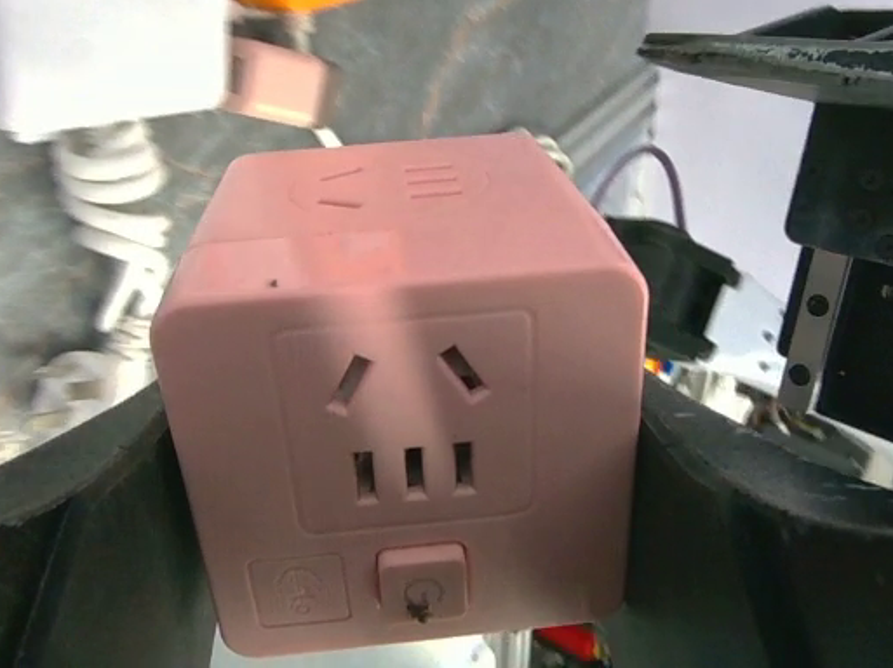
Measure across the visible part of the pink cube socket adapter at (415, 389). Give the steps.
Actual span ~ 5.8 cm
Opposite edges: (167, 413), (640, 369)
Span in the image = sqrt((640 - 167)**2 + (413 - 369)**2) = 475 px
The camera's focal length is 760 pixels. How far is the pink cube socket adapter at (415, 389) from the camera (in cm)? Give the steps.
Distance = focal length * actual span / span in the image = 760 * 5.8 / 475 = 9.3 cm
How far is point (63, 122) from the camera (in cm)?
21.4
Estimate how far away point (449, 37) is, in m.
0.417
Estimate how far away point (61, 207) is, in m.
0.254
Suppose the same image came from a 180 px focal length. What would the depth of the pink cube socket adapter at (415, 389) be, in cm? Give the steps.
Distance = focal length * actual span / span in the image = 180 * 5.8 / 475 = 2.2 cm
